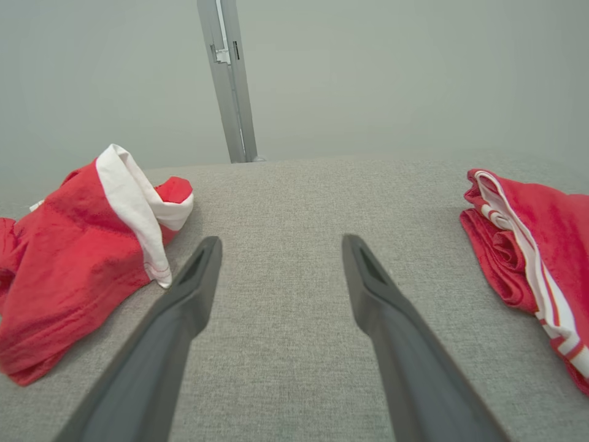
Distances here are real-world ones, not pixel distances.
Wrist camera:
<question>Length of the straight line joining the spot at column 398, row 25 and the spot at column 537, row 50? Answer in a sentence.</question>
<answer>In the real scene, the spot at column 398, row 25 and the spot at column 537, row 50 are separated by 287 millimetres, point to point.</answer>
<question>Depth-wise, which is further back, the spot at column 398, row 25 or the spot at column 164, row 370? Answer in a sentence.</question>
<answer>Of the two, the spot at column 398, row 25 and the spot at column 164, row 370, the farther is the spot at column 398, row 25.</answer>
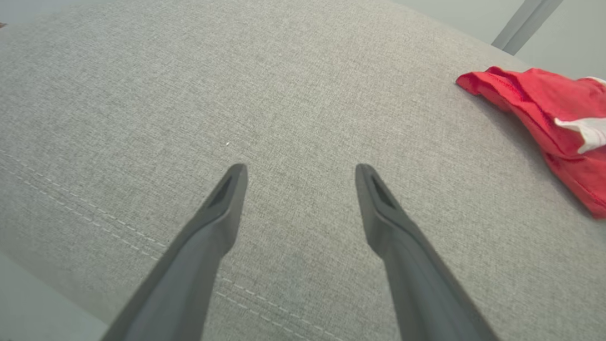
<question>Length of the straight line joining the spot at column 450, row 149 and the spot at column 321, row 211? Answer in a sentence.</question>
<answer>In the real scene, the spot at column 450, row 149 and the spot at column 321, row 211 are separated by 117 millimetres, point to point.</answer>
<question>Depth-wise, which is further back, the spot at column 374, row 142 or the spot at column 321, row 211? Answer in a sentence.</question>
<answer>Of the two, the spot at column 374, row 142 and the spot at column 321, row 211, the farther is the spot at column 374, row 142.</answer>
